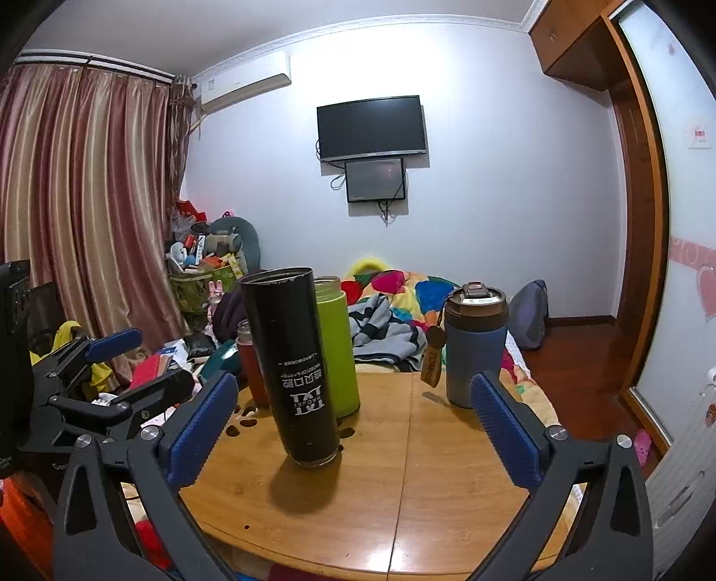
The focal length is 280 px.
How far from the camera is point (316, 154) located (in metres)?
1.815

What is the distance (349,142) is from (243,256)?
3.722ft

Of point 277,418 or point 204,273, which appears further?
point 204,273

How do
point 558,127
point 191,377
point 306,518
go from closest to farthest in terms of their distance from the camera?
point 191,377 < point 306,518 < point 558,127

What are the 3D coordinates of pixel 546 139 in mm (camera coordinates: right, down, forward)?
(1418, -1157, 1392)

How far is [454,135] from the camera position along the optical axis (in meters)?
1.567

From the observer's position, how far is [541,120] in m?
1.353

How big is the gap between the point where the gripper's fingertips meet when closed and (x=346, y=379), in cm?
21.6

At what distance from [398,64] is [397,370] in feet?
6.772

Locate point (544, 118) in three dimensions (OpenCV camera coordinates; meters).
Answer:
(1.427, -1.324, 1.338)

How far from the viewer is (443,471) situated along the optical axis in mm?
232

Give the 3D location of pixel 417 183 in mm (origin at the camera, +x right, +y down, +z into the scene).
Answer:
(451, -777, 1743)

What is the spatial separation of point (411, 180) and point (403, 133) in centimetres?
33.8

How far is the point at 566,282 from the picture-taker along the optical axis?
5.467ft

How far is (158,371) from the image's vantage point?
0.828 metres

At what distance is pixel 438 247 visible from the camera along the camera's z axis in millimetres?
1849

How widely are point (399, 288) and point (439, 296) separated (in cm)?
15.3

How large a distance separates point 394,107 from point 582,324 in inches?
88.17

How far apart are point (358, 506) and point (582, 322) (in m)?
2.436

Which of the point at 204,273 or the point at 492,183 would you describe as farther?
the point at 204,273

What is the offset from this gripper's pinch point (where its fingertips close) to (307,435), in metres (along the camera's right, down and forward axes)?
(-0.043, 0.092, 0.105)

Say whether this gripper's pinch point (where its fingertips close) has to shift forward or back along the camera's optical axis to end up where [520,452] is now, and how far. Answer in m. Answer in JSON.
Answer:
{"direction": "back", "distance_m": 0.065}

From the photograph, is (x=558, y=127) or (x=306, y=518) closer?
(x=306, y=518)

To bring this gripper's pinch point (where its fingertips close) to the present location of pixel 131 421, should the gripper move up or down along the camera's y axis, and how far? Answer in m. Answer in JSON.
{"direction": "down", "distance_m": 0.022}

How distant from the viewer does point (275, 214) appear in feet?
6.621

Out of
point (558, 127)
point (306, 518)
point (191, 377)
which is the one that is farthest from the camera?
point (558, 127)

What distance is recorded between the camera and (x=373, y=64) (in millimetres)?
1492
